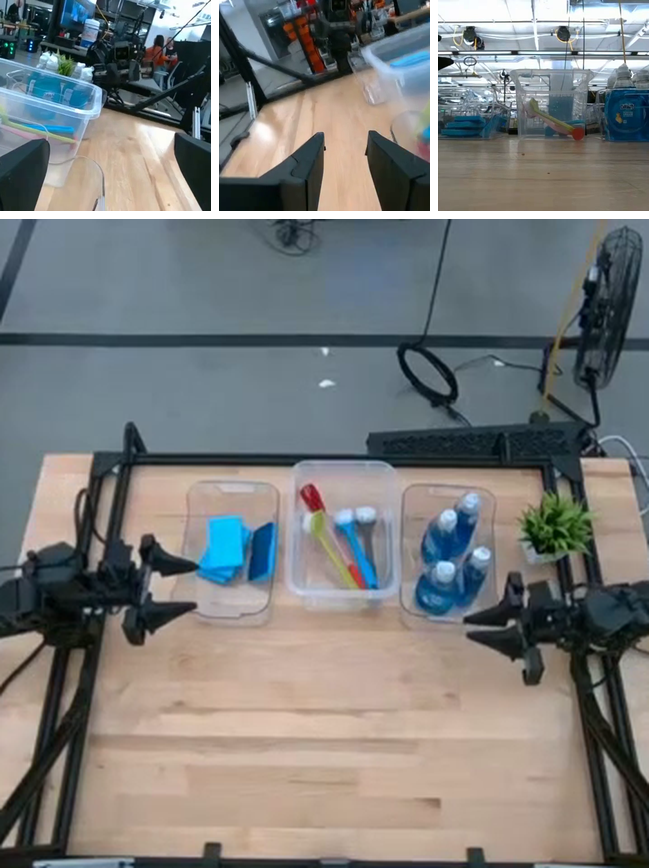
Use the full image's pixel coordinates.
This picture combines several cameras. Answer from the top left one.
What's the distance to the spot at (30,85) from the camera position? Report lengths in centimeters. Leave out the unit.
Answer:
43.1
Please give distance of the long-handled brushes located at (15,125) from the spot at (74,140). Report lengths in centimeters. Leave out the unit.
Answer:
8.9
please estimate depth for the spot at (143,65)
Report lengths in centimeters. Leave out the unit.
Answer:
58.4
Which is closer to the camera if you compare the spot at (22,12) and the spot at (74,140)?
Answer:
spot at (74,140)
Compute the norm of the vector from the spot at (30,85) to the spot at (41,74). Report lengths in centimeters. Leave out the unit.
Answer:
4.4
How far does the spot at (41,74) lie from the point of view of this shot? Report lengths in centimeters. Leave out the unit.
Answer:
41.2
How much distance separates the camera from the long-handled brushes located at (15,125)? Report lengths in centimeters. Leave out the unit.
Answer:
26.6
